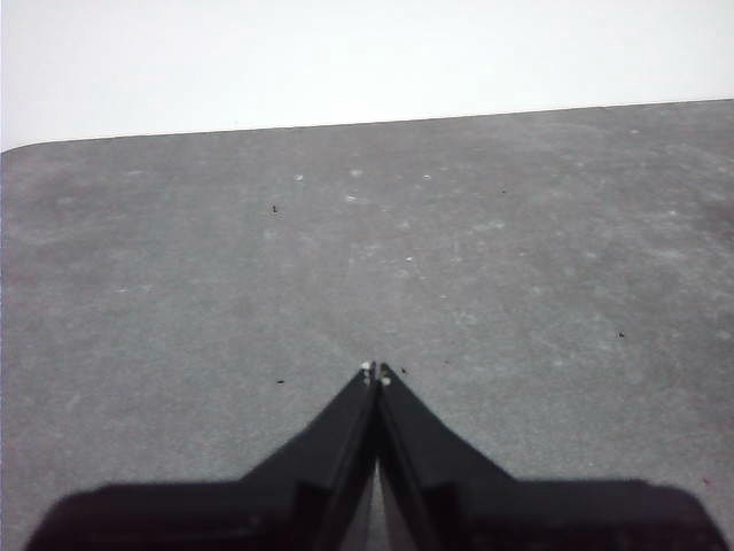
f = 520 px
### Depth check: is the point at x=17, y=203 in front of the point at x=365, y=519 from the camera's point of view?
No.

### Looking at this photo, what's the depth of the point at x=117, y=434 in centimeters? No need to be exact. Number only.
28

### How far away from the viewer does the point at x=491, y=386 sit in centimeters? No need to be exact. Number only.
30

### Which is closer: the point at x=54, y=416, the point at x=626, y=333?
point at x=54, y=416

